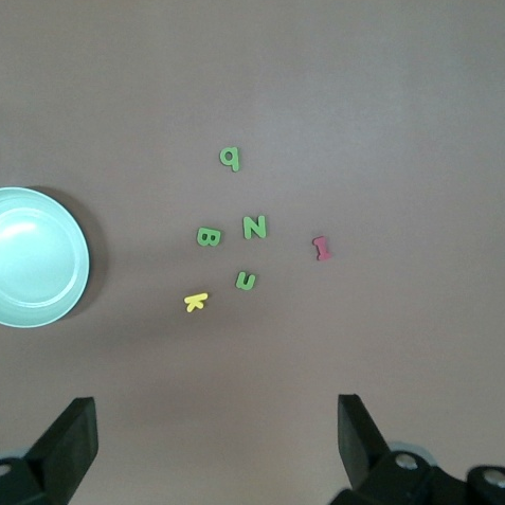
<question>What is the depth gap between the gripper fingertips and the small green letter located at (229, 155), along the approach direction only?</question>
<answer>41.5cm</answer>
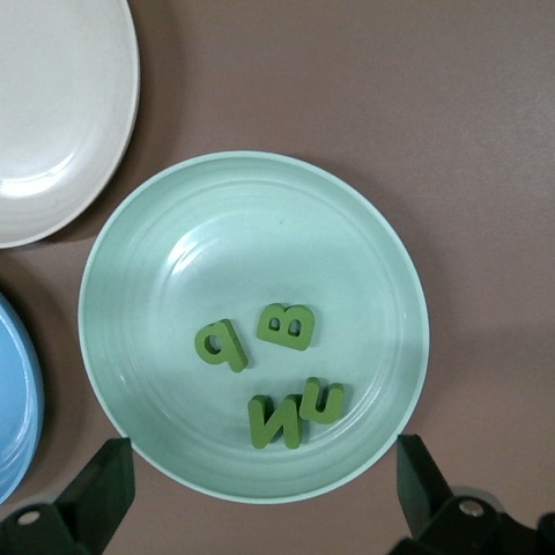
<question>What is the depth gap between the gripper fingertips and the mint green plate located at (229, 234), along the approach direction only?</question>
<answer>10.5cm</answer>
